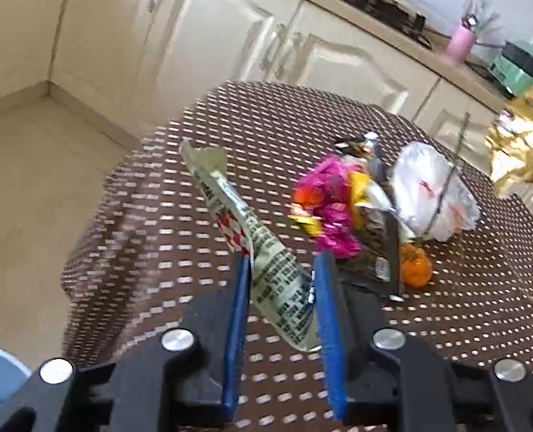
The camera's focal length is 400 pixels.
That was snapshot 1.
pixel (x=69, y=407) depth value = 0.06 m.
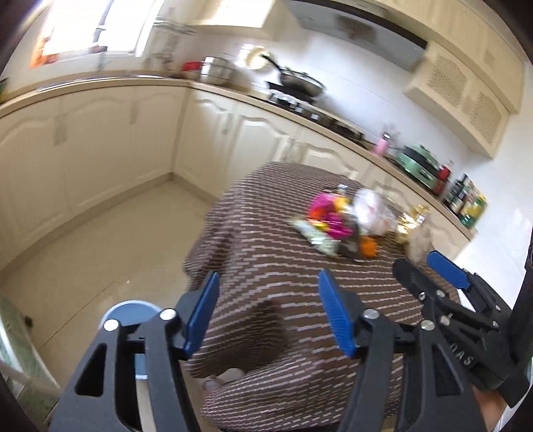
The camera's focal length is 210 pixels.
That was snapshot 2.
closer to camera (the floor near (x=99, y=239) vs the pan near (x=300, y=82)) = The floor.
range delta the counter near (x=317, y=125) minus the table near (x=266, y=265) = 0.71 m.
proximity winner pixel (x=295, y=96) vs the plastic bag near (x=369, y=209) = The plastic bag near (x=369, y=209).
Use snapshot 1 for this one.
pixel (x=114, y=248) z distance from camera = 0.29 m.
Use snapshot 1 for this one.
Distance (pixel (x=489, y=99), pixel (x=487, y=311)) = 0.79 m.
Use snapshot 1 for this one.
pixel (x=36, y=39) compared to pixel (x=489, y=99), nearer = Pixel (x=489, y=99).
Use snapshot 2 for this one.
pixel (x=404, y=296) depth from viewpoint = 0.24 m.
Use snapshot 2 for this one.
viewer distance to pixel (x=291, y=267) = 0.22 m.
